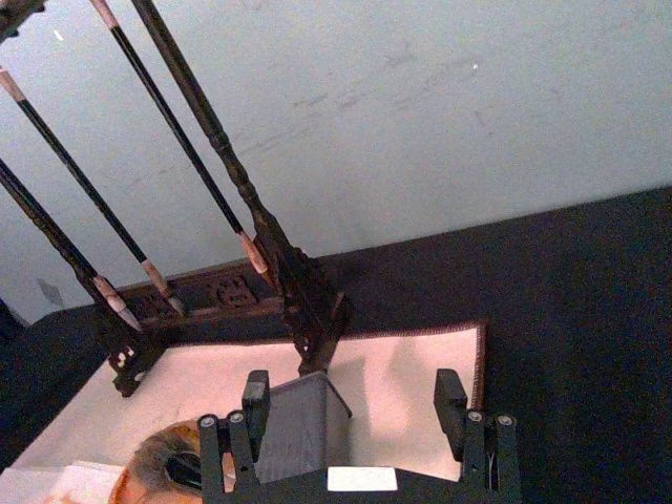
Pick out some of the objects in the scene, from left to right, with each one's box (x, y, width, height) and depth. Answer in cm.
calligraphy brush: [0, 159, 142, 173]; 42.4 cm
white felt mat: [13, 324, 469, 156]; 31.2 cm
white paper: [71, 460, 53, 16]; 35.9 cm
gray box: [255, 372, 97, 111]; 24.8 cm

